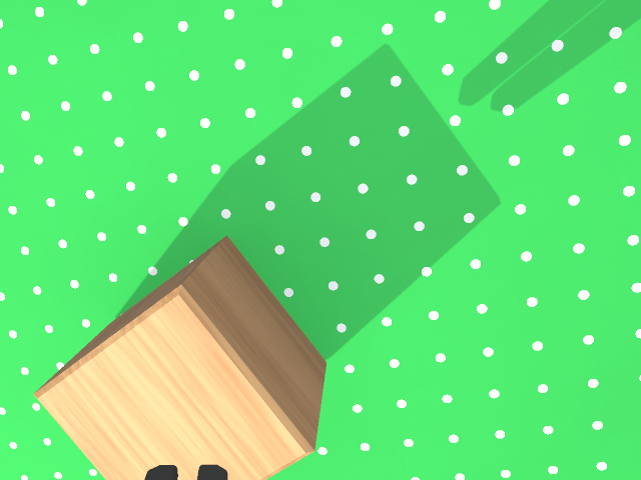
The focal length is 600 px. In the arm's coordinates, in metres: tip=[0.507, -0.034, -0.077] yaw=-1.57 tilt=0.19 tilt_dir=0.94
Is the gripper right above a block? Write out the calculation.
Block: at (194, 379)
Where the gripper would land: (209, 425)
Offset right in the picture: about -0.003 m
Offset up in the picture: about 0.011 m
Picture right, in the arm's axes = (cos(yaw), sin(yaw)) = (cos(-1.57), sin(-1.57)) = (0.001, -1.000)
Picture up, in the arm's axes = (-sin(yaw), cos(yaw)) = (1.000, 0.001)
Move = offset right * picture right + offset up * picture up = -0.003 * (0.001, -1.000) + 0.011 * (1.000, 0.001) = (0.011, 0.003) m
Target = tip + move = (0.507, -0.034) + (0.011, 0.003) = (0.518, -0.031) m
Length of the move = sqrt(0.011^2 + 0.003^2) = 0.011 m
Lined up (within 0.02 m)? 0.011 < 0.02, so yes
